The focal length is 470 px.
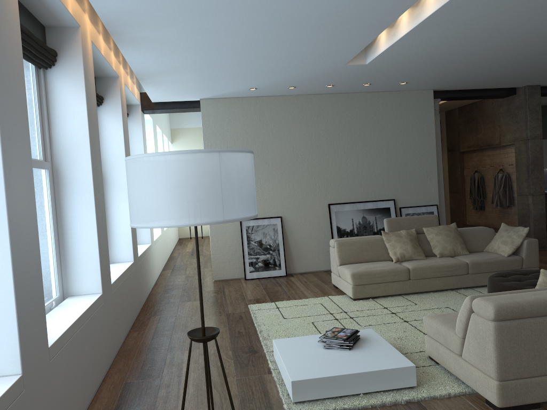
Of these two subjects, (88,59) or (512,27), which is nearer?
(88,59)

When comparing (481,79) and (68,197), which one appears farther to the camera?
(481,79)

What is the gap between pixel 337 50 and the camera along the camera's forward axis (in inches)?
212

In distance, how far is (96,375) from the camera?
12.3 feet

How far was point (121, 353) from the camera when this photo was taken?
4.59m

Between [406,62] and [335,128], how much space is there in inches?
81.7

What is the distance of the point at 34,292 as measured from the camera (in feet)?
8.48

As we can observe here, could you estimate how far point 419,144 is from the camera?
27.0 feet

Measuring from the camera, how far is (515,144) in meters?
8.92

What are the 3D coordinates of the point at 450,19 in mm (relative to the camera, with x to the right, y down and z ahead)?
(1692, -1779, 4539)

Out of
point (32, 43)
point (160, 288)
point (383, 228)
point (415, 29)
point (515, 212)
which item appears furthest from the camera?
point (515, 212)

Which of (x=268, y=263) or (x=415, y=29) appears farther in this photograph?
(x=268, y=263)

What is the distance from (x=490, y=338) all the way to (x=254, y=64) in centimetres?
409

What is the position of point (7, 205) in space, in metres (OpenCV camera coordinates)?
(-1.30, 0.00, 2.32)

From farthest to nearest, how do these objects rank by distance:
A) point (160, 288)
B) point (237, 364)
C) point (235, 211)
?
point (160, 288) > point (237, 364) > point (235, 211)

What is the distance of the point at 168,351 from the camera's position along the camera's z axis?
4.56m

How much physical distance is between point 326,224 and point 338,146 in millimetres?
1350

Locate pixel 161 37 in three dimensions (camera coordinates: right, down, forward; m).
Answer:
(-1.07, -1.59, 4.51)

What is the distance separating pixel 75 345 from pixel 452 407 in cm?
257

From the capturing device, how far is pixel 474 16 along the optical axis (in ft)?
14.7

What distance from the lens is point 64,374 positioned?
2994 millimetres

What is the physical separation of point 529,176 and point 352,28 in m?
5.68

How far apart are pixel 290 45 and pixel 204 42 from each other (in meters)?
0.92
